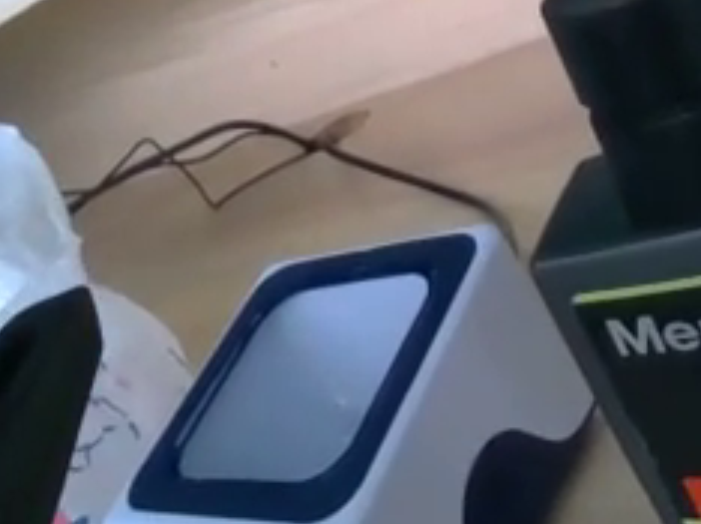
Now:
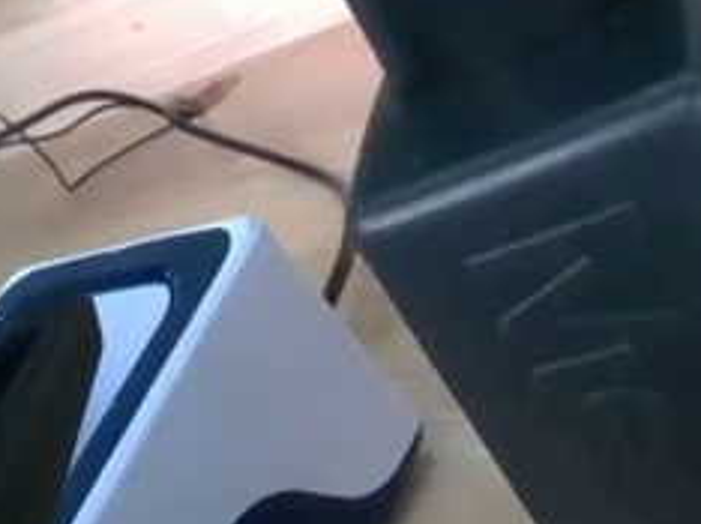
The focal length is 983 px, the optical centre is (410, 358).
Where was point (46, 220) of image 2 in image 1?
[198, 232]
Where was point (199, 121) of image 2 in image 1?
[342, 148]
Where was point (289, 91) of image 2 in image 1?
[421, 125]
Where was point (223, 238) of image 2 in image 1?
[468, 241]
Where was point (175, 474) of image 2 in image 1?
[446, 410]
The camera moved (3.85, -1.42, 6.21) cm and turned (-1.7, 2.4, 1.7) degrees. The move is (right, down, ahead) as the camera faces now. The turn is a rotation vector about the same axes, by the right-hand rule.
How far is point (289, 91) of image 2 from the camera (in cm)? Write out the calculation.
In image 1: (421, 125)
Lens distortion: small
With the camera's turn undone = (421, 125) rotated by (1.7, -2.4, -1.7) degrees = (372, 94)
Parallax in x = 372 - 289 = 83 px
Pixels from centre = 372 - 410 = -38 px
Depth = (focal length × move right - pixels from centre × move ahead) / parallax = (983 × 3.85 - (-38) × 6.21) / 83 = (3784.55 - (-235.98)) / 83 = 4020.53 / 83 = 48.4 cm
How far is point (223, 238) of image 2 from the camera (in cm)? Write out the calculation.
In image 1: (468, 241)
Lens distortion: small
With the camera's turn undone = (468, 241) rotated by (1.7, -2.4, -1.7) degrees = (423, 210)
Parallax in x = 423 - 223 = 200 px
Pixels from centre = 423 - 410 = 13 px
Depth = (focal length × move right - pixels from centre × move ahead) / parallax = (983 × 3.85 - 13 × 6.21) / 200 = (3784.55 - 80.73) / 200 = 3703.82 / 200 = 18.5 cm
